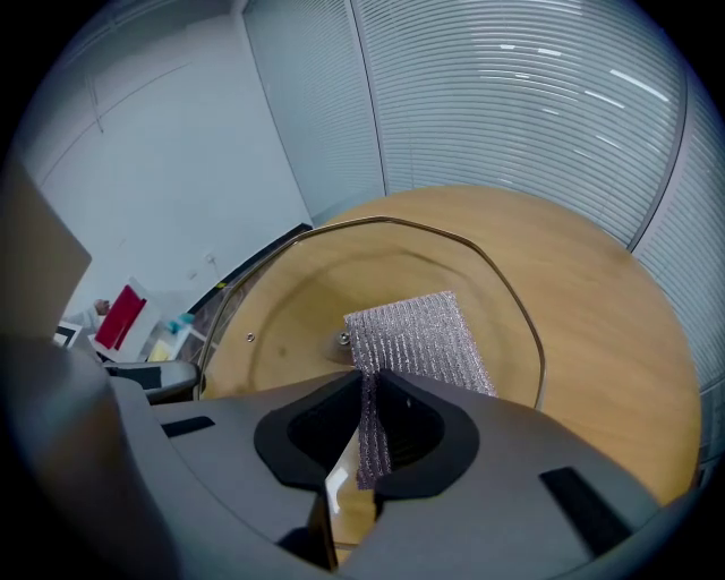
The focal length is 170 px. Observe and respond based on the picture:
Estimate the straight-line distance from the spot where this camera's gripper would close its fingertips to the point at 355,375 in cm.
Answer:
1.2

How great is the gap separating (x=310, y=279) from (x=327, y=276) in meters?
0.029

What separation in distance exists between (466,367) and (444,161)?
725 millimetres

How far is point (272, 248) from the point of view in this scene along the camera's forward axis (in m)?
1.744

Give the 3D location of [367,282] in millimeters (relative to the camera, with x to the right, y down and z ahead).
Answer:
(-6, -8, 240)

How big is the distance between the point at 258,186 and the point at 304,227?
0.679 meters

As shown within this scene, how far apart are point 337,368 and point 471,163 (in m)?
0.726

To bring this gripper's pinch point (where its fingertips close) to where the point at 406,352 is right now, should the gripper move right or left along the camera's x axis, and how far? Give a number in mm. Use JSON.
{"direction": "right", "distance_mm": 31}

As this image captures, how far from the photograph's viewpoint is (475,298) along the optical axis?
0.194 m

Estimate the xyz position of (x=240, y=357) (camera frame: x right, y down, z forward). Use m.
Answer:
(-0.176, 0.093, 0.188)

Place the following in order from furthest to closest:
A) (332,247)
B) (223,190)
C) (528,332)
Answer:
(223,190) > (332,247) > (528,332)

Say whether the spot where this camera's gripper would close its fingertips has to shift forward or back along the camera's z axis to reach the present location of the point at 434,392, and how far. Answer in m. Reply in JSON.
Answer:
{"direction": "back", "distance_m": 0.033}

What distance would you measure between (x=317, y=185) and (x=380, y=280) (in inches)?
52.75

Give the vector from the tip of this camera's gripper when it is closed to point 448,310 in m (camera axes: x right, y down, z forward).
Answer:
(0.066, -0.036, 0.018)

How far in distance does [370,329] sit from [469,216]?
1.114ft

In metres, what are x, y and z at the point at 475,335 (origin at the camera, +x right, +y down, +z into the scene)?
(0.112, 0.051, 0.165)

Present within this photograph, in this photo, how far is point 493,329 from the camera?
0.165 metres

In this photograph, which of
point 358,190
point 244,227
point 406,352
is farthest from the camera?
point 244,227

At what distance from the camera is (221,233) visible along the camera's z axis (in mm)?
1290

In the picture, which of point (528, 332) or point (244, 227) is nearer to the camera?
point (528, 332)

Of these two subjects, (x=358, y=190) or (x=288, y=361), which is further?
(x=358, y=190)

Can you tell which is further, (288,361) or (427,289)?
(427,289)

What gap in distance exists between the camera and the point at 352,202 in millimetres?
1068

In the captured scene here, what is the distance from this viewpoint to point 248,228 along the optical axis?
56.86 inches

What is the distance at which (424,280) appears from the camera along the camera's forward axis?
0.225 meters

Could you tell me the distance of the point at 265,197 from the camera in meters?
1.374

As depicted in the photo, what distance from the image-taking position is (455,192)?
419 millimetres
